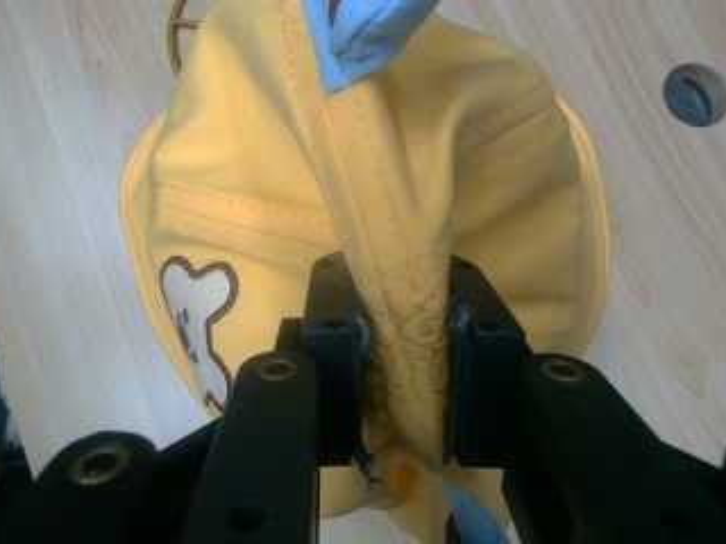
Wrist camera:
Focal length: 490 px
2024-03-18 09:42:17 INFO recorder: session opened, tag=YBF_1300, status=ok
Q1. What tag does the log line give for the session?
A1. YBF_1300

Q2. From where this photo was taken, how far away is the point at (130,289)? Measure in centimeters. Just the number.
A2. 31.6

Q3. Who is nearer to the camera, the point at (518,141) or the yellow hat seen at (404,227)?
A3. yellow hat seen at (404,227)

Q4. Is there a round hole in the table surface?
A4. Yes, there is a round hole in the table toward the upper right.

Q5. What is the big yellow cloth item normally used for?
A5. It is a hat, normally worn on the head for shade or as an accessory.

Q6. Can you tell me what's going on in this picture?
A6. Black gripper jaws are pinching the fabric of a yellow hat with blue parts and a white bone-shaped patch with a face, on a light wood-look table.

